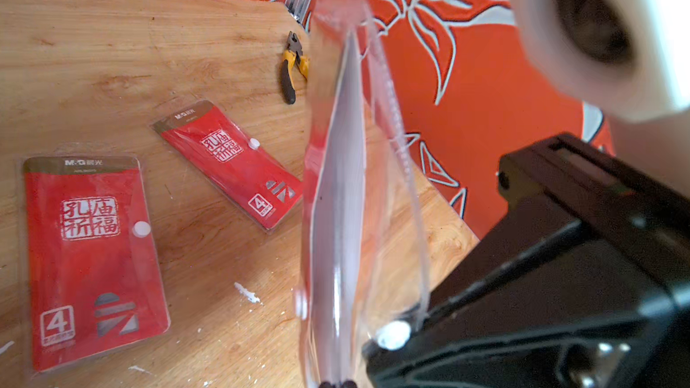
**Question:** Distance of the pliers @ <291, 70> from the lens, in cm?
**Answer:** About 48.4cm.

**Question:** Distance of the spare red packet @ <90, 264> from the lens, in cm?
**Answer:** About 22.8cm.

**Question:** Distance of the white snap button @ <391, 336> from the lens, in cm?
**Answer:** About 9.8cm.

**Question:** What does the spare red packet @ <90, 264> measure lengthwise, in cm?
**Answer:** About 16.2cm.

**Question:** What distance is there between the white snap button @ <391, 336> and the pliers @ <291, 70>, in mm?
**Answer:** About 480mm.

